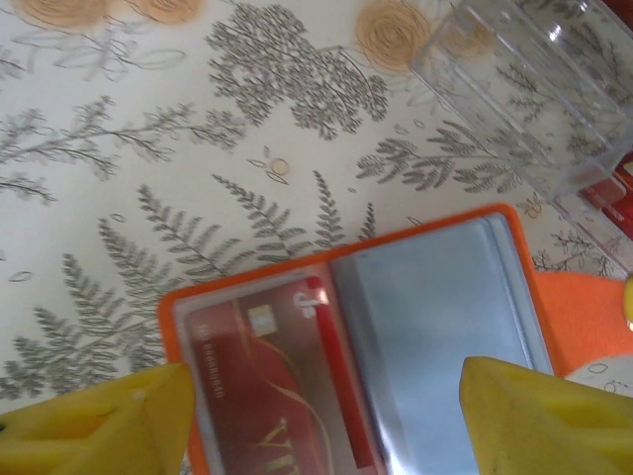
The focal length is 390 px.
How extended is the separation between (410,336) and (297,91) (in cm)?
11.8

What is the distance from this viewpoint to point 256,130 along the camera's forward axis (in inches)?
6.62

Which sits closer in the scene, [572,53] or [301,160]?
[301,160]

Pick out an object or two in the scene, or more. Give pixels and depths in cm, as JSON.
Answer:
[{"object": "holder", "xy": [435, 317], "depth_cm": 15.3}]

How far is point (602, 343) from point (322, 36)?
17.6cm

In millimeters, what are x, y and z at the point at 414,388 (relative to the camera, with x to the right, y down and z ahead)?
(37, 59, 151)

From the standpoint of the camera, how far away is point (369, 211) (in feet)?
0.571

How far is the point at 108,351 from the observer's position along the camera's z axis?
0.470ft

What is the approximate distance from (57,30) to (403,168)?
15.7 centimetres

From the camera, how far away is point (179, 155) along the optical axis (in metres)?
0.159

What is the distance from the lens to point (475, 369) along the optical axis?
85 millimetres

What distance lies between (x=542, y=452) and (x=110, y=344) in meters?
0.141

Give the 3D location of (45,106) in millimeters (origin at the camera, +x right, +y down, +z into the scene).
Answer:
(-108, -52, 151)

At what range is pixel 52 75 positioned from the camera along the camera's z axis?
153 millimetres

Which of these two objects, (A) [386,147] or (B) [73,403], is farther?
(A) [386,147]

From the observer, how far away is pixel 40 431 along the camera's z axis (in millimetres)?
65

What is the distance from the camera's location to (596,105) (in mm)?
213
